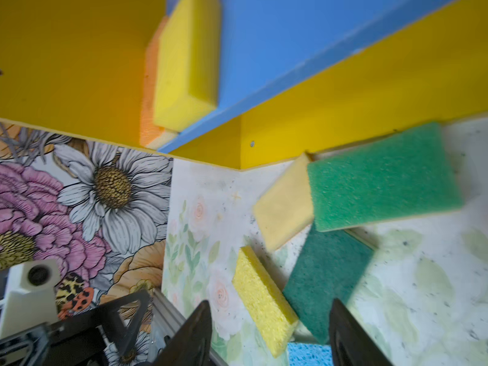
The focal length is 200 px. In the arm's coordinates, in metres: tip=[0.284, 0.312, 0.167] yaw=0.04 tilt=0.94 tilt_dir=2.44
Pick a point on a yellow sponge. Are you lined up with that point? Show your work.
Yellow sponge: pixel (270, 310)
Spot straight below the gripper: (378, 260)
Offset right in the image ≈ -0.122 m
Offset up in the image ≈ -0.070 m
Image right, in the arm's axes = (cos(yaw), sin(yaw)) = (cos(0.04), sin(0.04)) = (0.999, 0.040)
Image up, in the arm's axes = (-sin(yaw), cos(yaw)) = (-0.040, 0.999)
Move = offset right × image right + offset up × image up = -0.122 × (0.999, 0.040) + (-0.070) × (-0.040, 0.999) = (-0.119, -0.075) m
Goal = tip + move = (0.284, 0.312) + (-0.119, -0.075) = (0.165, 0.237) m
Distance to move = √((-0.119)² + (-0.075)²) = 0.141 m
Lined up (within 0.02 m)? 0.141 ≥ 0.02, so no
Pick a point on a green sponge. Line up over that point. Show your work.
Green sponge: pixel (390, 179)
Spot straight below the gripper: (378, 260)
Offset right in the image ≈ 0.021 m
Offset up in the image ≈ 0.070 m
Image right, in the arm's axes = (cos(yaw), sin(yaw)) = (cos(0.04), sin(0.04)) = (0.999, 0.040)
Image up, in the arm's axes = (-sin(yaw), cos(yaw)) = (-0.040, 0.999)
Move = offset right × image right + offset up × image up = 0.021 × (0.999, 0.040) + 0.070 × (-0.040, 0.999) = (0.018, 0.071) m
Goal = tip + move = (0.284, 0.312) + (0.018, 0.071) = (0.302, 0.383) m
Distance to move = √(0.018² + 0.071²) = 0.073 m
Lined up before moving (within 0.02 m)? 0.073 ≥ 0.02, so no
